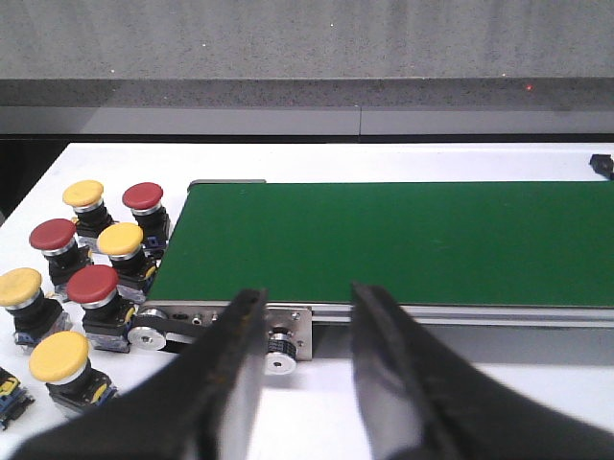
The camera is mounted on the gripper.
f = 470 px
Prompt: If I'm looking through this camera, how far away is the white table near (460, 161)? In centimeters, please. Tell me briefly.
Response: Estimated at 60.0cm.

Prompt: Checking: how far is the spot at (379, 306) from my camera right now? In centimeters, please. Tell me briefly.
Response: It's roughly 10.8cm from the lens.

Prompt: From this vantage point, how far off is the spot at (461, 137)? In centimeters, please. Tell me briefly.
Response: Around 63.3cm.

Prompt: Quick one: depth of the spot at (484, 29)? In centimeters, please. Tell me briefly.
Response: Depth: 67.3cm.

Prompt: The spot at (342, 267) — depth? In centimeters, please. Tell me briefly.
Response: Around 37.8cm.

